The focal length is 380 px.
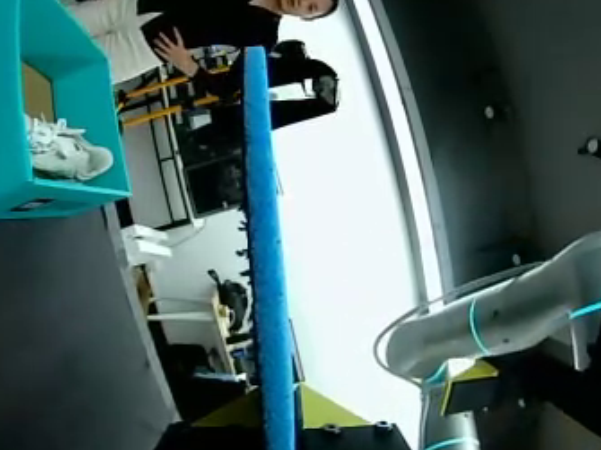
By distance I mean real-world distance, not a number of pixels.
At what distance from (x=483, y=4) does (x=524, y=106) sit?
3.149 ft

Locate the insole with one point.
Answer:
(259, 216)

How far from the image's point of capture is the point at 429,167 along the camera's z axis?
302.4 centimetres

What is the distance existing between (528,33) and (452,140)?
119.4 centimetres

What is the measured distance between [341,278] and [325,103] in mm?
1549

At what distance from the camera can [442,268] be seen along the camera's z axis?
3.070m

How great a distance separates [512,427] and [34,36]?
4455mm

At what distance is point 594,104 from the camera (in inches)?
70.94

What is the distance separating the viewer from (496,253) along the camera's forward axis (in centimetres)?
313.7

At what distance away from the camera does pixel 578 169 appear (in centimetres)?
211.3

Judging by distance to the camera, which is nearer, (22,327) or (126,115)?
(22,327)

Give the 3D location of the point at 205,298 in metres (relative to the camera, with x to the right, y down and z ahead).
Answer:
(-0.795, 0.614, 3.066)

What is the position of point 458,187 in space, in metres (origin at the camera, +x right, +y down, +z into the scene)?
(1.380, -0.338, 3.109)

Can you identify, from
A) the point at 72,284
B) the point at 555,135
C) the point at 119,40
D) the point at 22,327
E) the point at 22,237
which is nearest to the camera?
the point at 22,327

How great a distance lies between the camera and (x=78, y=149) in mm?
516

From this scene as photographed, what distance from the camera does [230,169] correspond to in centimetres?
271.6

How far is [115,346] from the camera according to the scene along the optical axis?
0.704 meters

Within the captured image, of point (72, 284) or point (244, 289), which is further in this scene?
point (244, 289)
